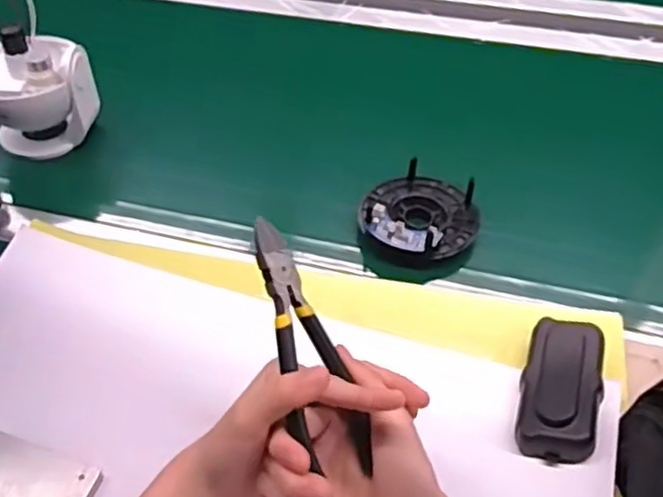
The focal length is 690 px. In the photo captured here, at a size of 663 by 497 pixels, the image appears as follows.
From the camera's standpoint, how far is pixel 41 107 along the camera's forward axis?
2.146 feet

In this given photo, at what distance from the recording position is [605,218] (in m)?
1.04

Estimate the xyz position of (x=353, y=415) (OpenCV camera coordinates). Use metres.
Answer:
(0.012, 0.099, 0.401)

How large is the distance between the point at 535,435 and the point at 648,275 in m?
0.69

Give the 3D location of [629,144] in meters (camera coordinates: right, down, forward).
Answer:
(0.410, -0.140, 0.998)

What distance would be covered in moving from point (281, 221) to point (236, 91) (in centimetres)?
19.6

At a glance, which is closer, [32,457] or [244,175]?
[32,457]

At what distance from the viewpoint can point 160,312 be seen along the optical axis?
24.15 inches

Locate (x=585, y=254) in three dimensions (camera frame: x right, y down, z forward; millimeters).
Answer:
(381, 12, 1069)

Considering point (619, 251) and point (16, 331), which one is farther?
point (619, 251)

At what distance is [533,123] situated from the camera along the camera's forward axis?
1001mm

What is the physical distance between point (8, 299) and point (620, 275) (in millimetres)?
869

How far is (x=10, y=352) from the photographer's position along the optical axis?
1.729ft

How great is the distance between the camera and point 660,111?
971 mm

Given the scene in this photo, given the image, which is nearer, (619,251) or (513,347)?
(513,347)

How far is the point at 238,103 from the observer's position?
2.813 feet

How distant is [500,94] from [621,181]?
0.22 meters

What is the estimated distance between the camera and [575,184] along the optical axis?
1031mm

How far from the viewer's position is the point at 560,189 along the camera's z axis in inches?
40.88

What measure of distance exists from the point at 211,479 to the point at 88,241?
30.6cm

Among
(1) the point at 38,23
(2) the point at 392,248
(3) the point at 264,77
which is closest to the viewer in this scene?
(2) the point at 392,248

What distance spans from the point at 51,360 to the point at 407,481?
320 millimetres

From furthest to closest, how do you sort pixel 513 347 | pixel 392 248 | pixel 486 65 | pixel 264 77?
pixel 486 65 → pixel 264 77 → pixel 392 248 → pixel 513 347
